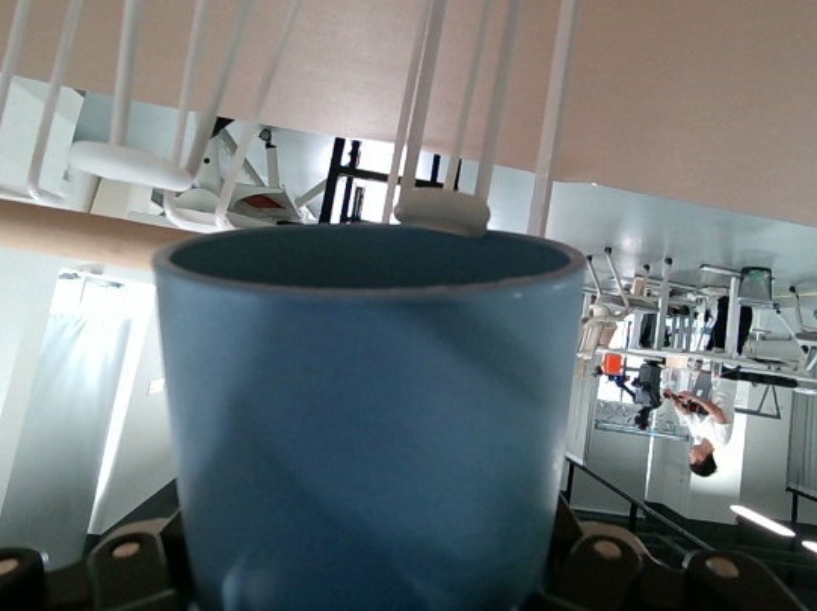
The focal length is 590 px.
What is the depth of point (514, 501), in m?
0.093
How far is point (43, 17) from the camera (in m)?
0.389
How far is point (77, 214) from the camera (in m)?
0.162
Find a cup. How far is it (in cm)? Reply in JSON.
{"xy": [366, 415], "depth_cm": 8.0}
